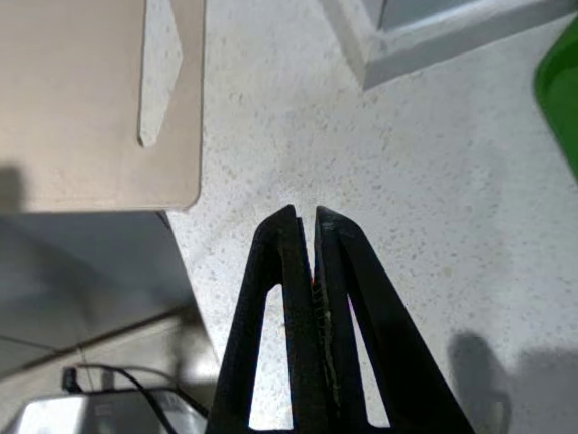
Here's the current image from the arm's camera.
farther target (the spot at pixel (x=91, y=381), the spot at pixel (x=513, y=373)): the spot at pixel (x=91, y=381)
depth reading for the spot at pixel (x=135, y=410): 1053 mm
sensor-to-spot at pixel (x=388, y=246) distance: 477 mm
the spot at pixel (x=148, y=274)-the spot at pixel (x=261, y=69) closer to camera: the spot at pixel (x=261, y=69)
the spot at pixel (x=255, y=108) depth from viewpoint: 507 mm
